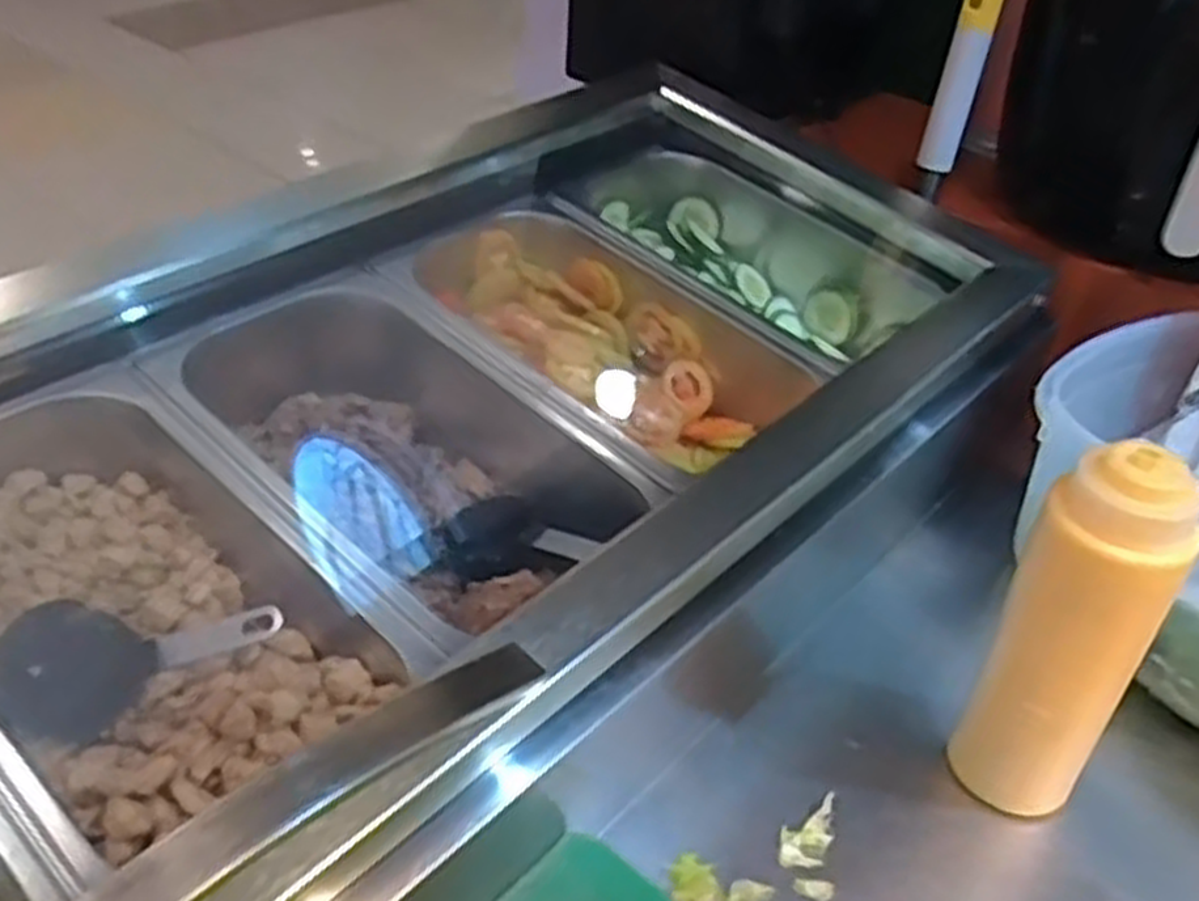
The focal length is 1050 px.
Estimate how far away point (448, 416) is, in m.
0.591
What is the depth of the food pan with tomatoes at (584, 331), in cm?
75.3
